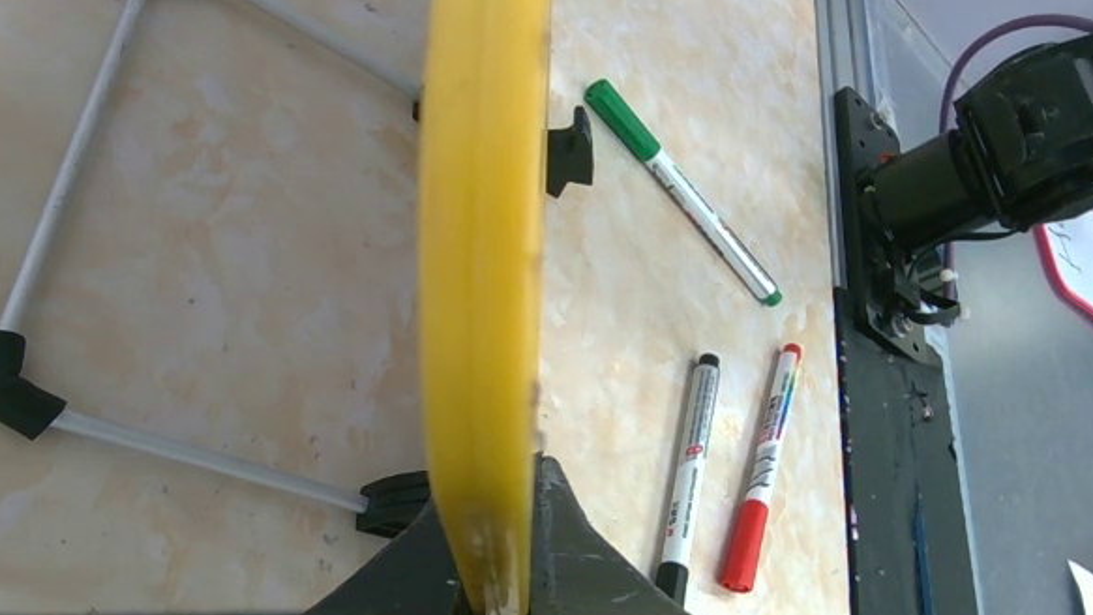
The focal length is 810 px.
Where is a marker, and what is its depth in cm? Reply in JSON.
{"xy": [604, 100], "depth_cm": 36.0}
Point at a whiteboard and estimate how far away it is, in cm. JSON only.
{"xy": [1084, 246], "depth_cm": 77.3}
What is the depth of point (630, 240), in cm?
35.3
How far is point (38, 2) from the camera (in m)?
0.214
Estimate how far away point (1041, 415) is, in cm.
60.1
